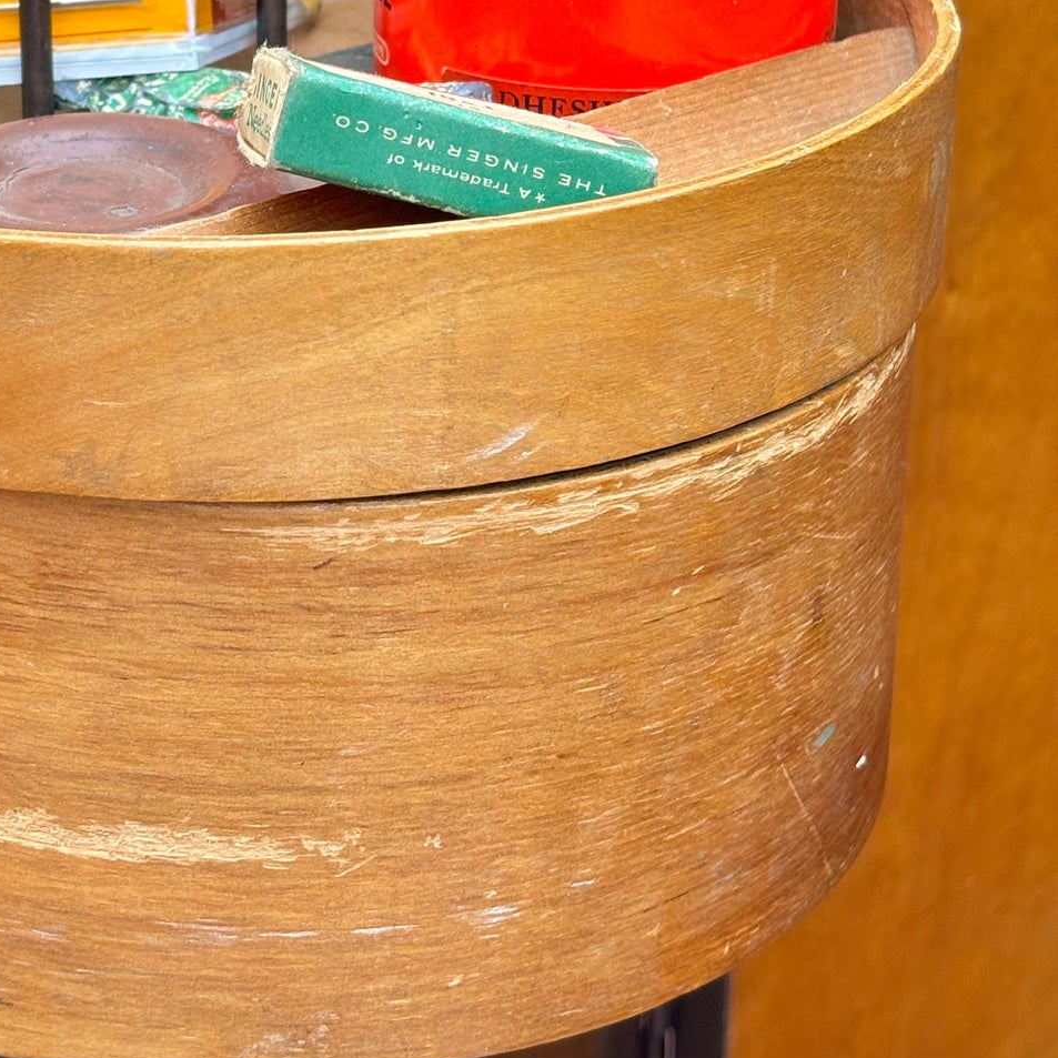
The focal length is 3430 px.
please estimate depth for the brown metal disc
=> Seen from the camera, the brown metal disc lies at a depth of 458 millimeters.
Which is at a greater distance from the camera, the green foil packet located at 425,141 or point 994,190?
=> In terms of distance to the camera, between the green foil packet located at 425,141 and point 994,190 the larger belongs to point 994,190.
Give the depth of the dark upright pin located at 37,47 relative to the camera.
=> The picture puts the dark upright pin located at 37,47 at a depth of 495 millimeters.
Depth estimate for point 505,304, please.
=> The distance between the camera and point 505,304 comes out to 406 millimeters.
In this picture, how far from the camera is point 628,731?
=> The estimated depth of point 628,731 from the camera is 431 millimeters.
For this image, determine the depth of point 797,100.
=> The depth of point 797,100 is 447 millimeters.
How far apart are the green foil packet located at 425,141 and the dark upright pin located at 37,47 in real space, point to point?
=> The distance of the green foil packet located at 425,141 from the dark upright pin located at 37,47 is about 104 millimeters.
